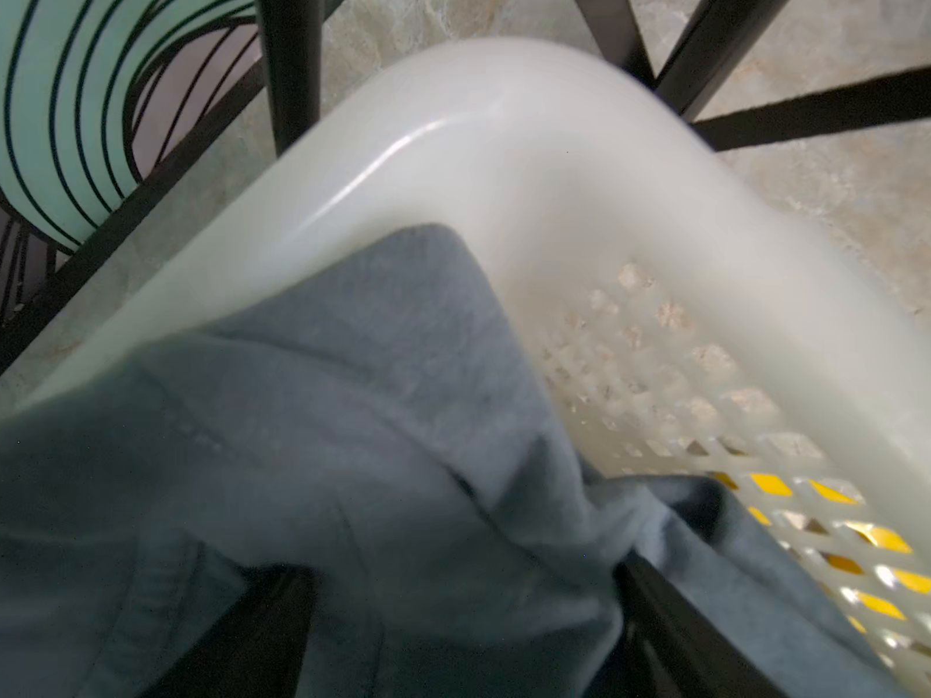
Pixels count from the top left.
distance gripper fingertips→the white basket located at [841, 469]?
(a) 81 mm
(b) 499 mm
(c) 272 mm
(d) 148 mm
a
